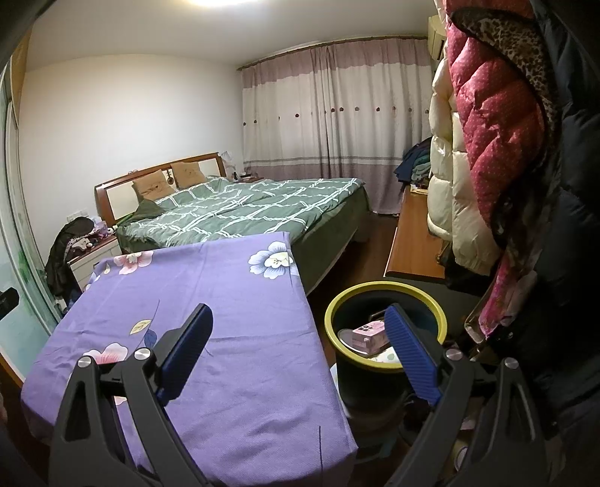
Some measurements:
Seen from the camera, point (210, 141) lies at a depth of 3.0 m.
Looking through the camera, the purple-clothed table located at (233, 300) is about 0.4 m away.
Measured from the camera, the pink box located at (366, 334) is 0.4 m away.
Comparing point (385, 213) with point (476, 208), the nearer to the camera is point (476, 208).
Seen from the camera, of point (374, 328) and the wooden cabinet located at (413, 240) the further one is the wooden cabinet located at (413, 240).
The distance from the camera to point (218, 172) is 3.2 m.
